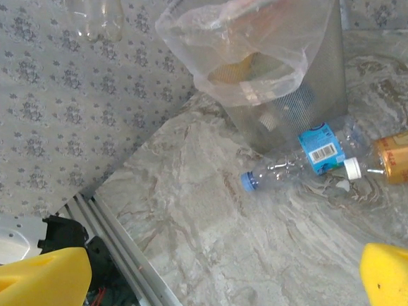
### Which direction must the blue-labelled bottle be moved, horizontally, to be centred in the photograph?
left

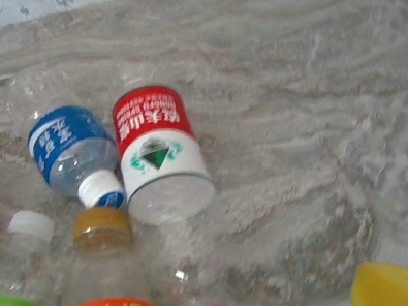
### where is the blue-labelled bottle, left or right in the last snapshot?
left

